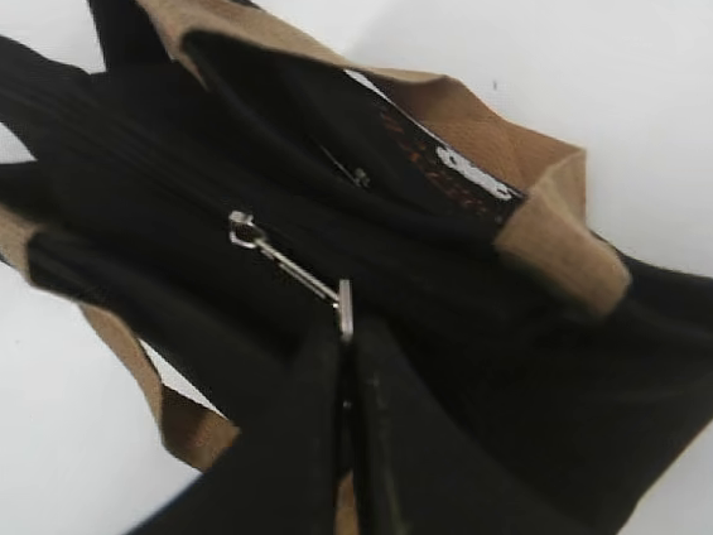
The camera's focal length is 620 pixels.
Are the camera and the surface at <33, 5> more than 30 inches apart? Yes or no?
no
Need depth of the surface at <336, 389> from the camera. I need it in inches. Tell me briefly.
Depth: 3.7 inches.
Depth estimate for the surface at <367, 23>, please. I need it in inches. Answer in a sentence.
I'd estimate 13.6 inches.
